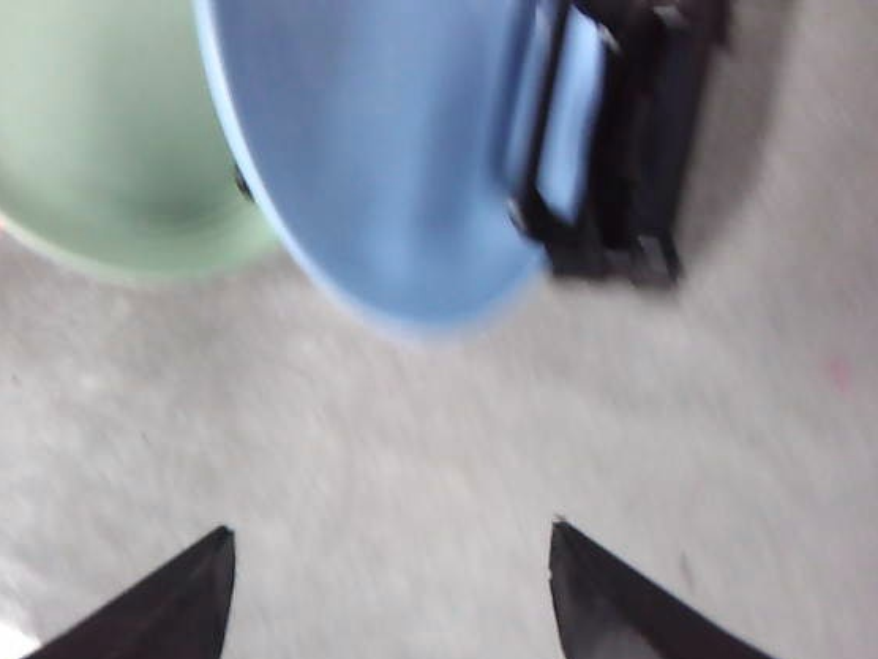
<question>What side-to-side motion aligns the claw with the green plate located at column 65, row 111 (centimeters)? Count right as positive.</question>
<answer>-13.7</answer>
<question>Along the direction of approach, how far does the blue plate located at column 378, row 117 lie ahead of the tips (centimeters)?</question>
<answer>16.4</answer>
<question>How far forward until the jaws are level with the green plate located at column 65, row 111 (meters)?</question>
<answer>0.219</answer>
